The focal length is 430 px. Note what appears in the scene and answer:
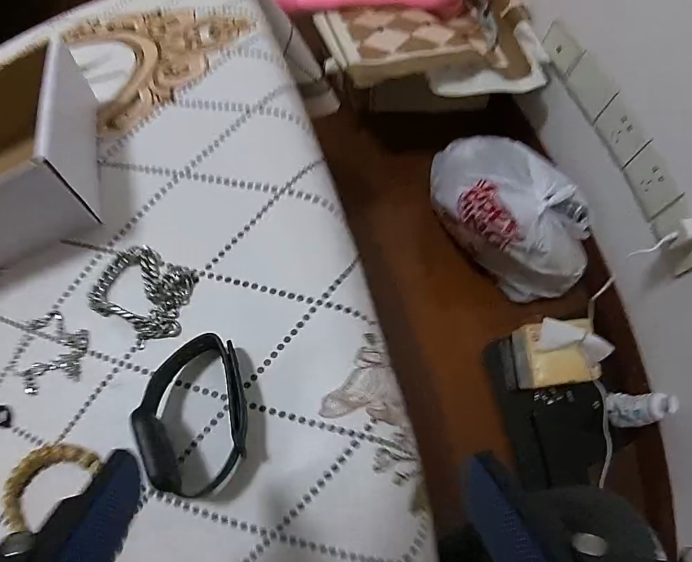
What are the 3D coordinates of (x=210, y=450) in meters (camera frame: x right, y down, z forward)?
(-0.064, 0.080, 0.184)

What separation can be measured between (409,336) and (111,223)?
52.2 centimetres

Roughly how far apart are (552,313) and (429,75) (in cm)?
44.9

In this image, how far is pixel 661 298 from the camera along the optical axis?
0.538 metres

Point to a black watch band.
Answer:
(194, 421)

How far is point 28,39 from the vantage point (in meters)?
0.299

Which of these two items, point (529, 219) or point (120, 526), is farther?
point (529, 219)

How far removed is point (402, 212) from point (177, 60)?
0.525m

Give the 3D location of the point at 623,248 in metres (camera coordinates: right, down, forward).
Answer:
(0.463, -0.069, 0.603)

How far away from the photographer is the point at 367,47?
61.8cm

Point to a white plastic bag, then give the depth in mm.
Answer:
(506, 220), 553 mm

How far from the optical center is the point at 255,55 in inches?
10.93

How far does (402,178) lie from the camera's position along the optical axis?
776 millimetres

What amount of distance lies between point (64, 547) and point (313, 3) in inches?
31.62

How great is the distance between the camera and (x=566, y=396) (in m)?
0.614

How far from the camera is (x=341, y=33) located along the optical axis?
634mm

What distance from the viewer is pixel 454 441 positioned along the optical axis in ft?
2.023

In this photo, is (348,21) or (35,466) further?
(348,21)

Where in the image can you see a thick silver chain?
(143,289)

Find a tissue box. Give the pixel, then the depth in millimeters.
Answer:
[562,357], 579 millimeters

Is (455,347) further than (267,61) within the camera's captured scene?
Yes
